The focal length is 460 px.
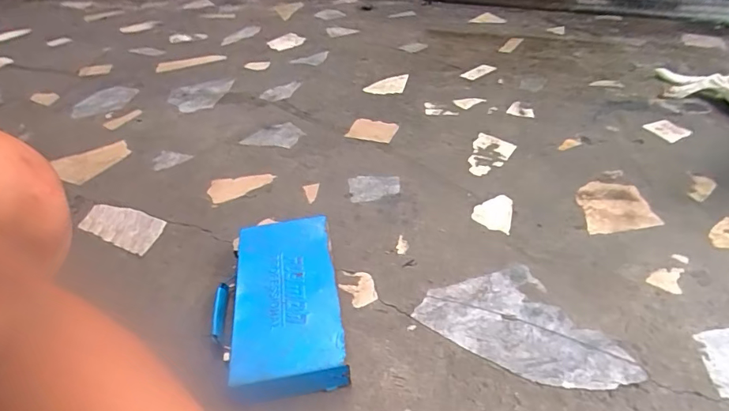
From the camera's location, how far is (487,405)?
22.53 inches

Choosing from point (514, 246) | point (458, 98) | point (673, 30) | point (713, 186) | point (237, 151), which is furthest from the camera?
point (673, 30)

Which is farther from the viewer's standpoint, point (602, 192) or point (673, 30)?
point (673, 30)

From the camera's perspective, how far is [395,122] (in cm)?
118.7

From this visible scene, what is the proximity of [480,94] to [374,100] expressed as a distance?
0.296 metres

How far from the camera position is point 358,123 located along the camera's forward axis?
1.185m

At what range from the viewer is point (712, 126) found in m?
1.082

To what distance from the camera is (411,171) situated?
3.290ft

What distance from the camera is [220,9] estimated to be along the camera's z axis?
7.294 feet

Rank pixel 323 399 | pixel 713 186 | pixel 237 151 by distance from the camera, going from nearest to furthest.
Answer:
pixel 323 399, pixel 713 186, pixel 237 151

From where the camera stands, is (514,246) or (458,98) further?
(458,98)

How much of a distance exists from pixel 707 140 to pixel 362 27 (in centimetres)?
126.6

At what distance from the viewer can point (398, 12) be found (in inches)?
79.10

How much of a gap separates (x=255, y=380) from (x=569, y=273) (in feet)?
1.635

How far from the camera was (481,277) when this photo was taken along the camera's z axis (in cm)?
73.2

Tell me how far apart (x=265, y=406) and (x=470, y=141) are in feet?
2.416

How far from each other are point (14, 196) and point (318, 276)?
428mm

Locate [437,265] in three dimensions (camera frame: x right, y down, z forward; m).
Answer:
(0.120, 0.100, 0.759)

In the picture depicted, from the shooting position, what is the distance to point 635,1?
1.393 metres

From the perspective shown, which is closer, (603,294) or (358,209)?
(603,294)

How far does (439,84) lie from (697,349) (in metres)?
0.974

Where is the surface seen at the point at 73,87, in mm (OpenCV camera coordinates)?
(-987, -400, 1589)

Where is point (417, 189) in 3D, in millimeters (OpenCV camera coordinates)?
(111, -34, 962)
